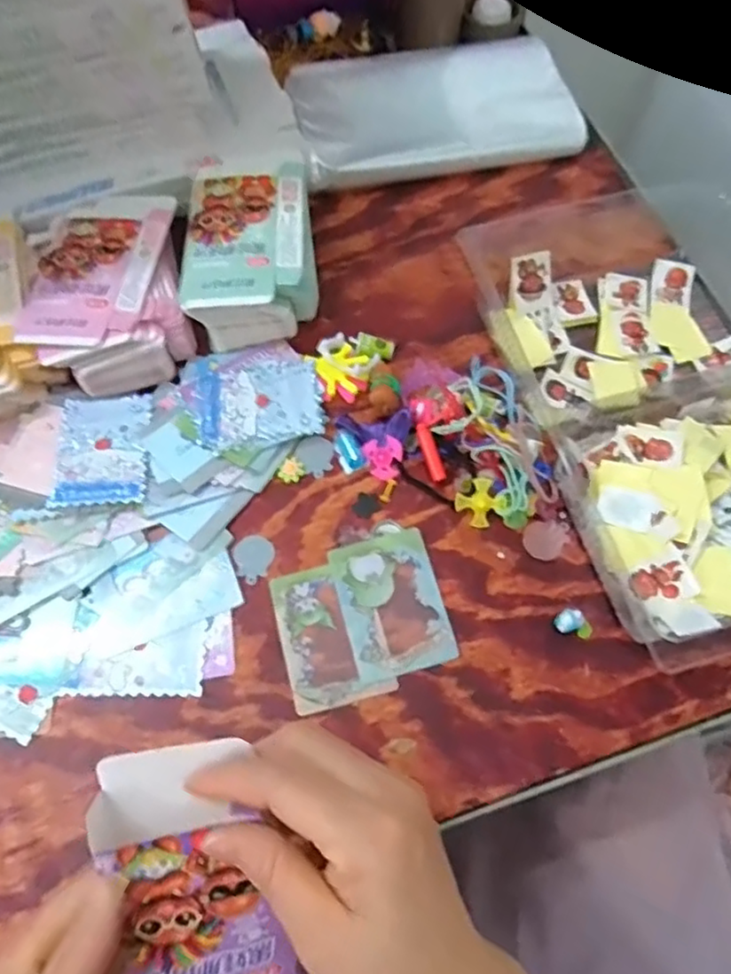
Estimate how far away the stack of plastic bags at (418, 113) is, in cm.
58.8
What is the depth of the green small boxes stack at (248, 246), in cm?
49.6
